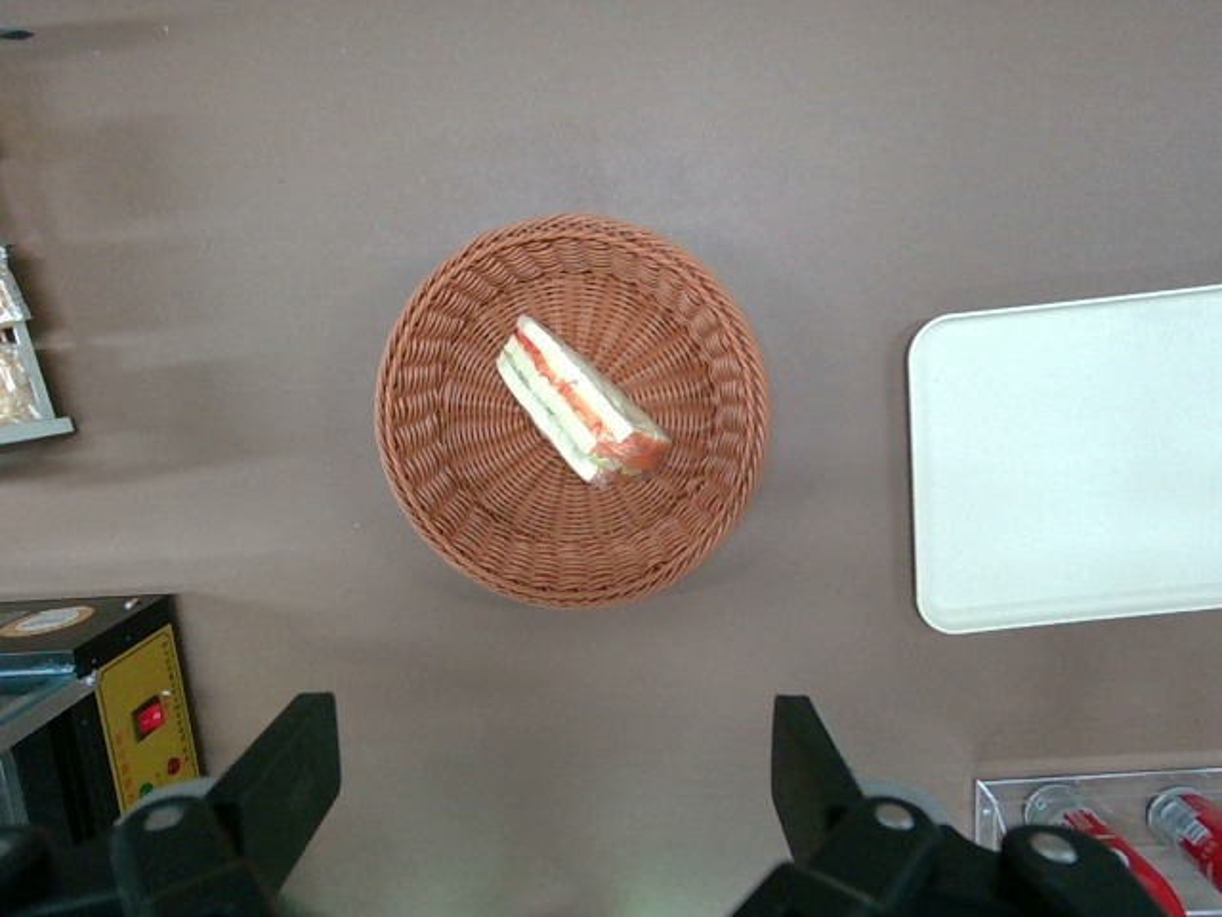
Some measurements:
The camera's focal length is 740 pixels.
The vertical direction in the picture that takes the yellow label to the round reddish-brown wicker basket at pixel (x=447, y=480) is up.
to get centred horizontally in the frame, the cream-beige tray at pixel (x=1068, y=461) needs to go left.
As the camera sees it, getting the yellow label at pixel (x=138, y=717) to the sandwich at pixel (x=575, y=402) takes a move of 356 mm right, 244 mm up and 87 mm back.
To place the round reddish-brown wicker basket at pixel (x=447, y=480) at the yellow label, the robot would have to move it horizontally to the left in the image.
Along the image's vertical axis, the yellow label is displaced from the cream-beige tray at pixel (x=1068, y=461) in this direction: down.
